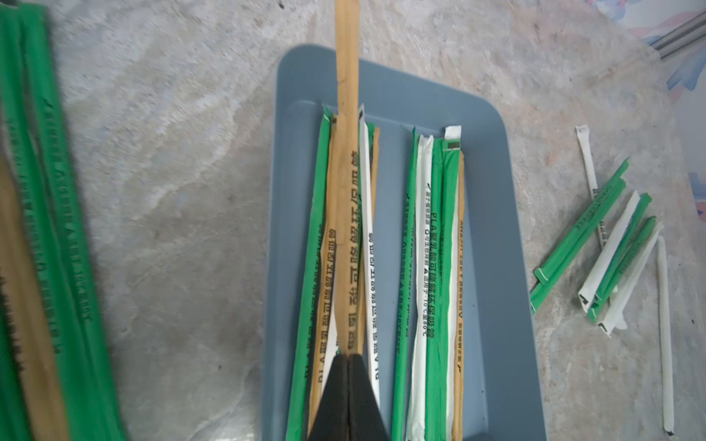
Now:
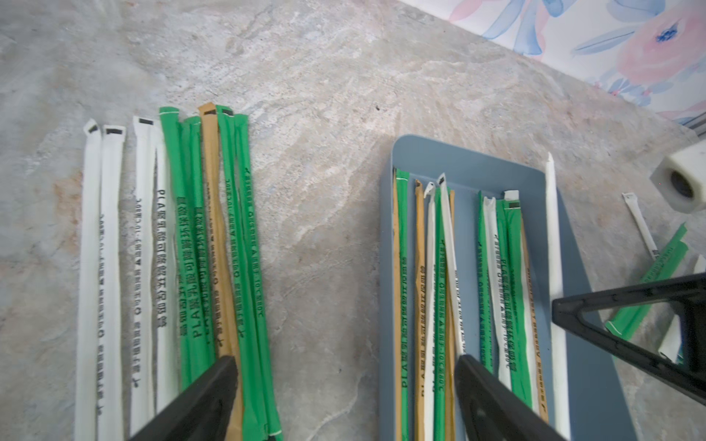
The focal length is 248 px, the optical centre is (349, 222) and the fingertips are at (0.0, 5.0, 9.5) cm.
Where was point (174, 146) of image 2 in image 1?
out of view
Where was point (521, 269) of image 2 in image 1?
[453, 222]
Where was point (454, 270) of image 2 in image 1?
[369, 231]
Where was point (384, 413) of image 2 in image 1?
[269, 412]
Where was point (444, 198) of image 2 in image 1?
[362, 136]
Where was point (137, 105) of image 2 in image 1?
out of view
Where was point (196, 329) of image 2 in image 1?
out of view
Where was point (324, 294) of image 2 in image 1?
[195, 277]
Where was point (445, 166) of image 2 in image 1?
[371, 94]
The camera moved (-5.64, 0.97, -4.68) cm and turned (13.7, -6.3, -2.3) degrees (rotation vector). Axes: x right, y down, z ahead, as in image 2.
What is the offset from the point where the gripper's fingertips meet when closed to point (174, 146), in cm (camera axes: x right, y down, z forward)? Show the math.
Same point in image 1: out of view, so can't triangulate
Depth ≈ 18.9 cm
Right of the camera ≈ -13.3 cm
Down from the camera ≈ -5.5 cm
Offset = (right, down, depth) - fingertips = (-13.3, -5.5, 18.9) - (0.0, 5.0, 9.5) = (-13.3, -10.5, 9.4) cm
Is that point where the fingertips would close? no
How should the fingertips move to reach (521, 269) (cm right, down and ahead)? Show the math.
Same point in image 1: (453, 222)
Lens distortion: small
Without the rotation = (453, 222) rotated by (-13.7, 6.3, 2.3) degrees = (490, 289)
Disparity in x = 490 - 521 = -31 px
Pixels from centre = 490 - 349 = 141 px
Depth = (focal length · move right - pixels from centre · move ahead) / disparity = (248 · (-5.64) - 141 · (-4.68)) / (-31) = (-1398.72 - (-659.88)) / (-31) = -738.84 / (-31) = 23.8 cm
Right of the camera ≈ 16.6 cm
Down from the camera ≈ 4.2 cm
Offset = (right, down, depth) - fingertips = (16.6, 4.2, 23.8) - (0.0, 5.0, 9.5) = (16.6, -0.8, 14.3) cm
Is that point where the fingertips would close? no
